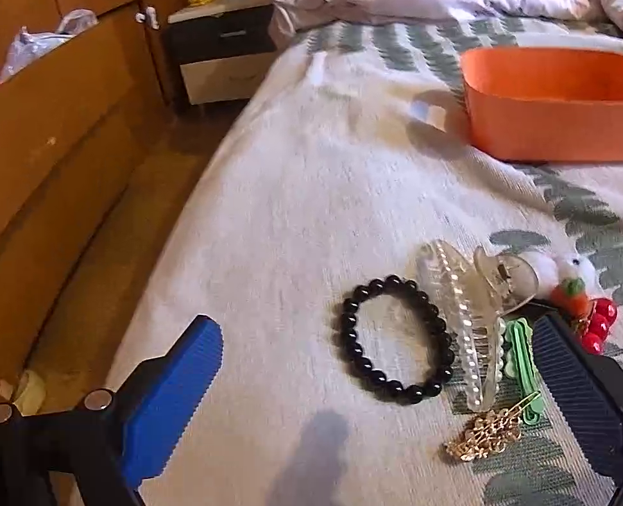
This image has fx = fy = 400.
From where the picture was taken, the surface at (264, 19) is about 1138 mm away.
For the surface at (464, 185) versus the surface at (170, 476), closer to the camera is the surface at (170, 476).
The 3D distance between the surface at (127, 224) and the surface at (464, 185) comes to 1011 mm.
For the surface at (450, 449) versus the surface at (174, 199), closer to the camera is the surface at (450, 449).
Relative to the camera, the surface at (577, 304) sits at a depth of 174 mm.
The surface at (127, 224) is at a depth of 1061 mm.
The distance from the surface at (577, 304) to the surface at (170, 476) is 227 mm.
